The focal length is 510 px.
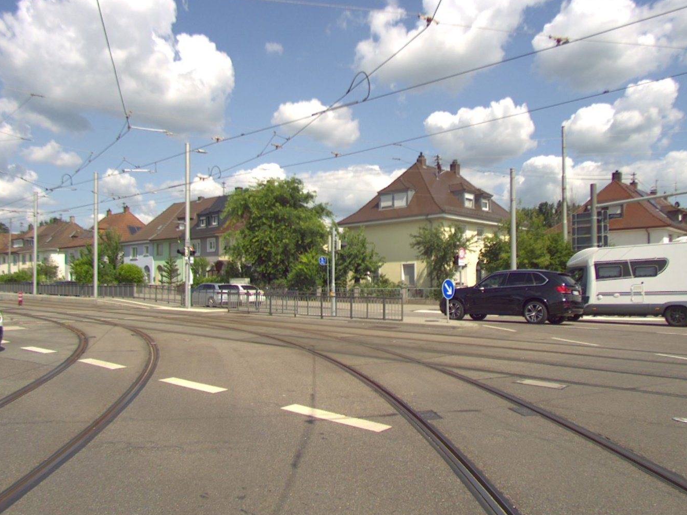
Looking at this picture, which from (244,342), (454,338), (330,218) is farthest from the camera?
(330,218)

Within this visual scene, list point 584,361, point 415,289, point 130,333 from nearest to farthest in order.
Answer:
point 584,361 → point 130,333 → point 415,289

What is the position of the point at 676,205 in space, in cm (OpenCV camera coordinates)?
(3879, -594, 6077)

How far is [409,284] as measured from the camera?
1519 inches

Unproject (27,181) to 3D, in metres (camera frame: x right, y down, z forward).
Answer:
(-13.88, -3.26, 22.54)

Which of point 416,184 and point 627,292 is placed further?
point 416,184

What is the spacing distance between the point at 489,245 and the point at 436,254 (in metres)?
3.61

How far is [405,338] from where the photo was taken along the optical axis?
12.6 meters

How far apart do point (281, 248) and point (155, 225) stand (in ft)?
102

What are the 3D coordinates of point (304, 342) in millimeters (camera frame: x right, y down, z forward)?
(-909, 1910, 11888)

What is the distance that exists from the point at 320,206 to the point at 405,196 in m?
9.24

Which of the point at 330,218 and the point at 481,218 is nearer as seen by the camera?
the point at 481,218

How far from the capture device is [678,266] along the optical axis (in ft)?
56.6

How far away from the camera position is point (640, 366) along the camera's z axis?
8372 millimetres

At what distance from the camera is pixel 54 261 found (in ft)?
260

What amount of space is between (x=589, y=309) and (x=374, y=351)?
8.48 meters

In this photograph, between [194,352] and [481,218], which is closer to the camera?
[194,352]

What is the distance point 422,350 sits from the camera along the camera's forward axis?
10.5 meters

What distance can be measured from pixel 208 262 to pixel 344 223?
714 inches

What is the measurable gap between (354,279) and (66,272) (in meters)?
56.4

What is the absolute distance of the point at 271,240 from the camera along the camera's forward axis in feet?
132

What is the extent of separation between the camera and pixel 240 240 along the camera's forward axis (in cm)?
4172

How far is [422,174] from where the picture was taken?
4119 centimetres
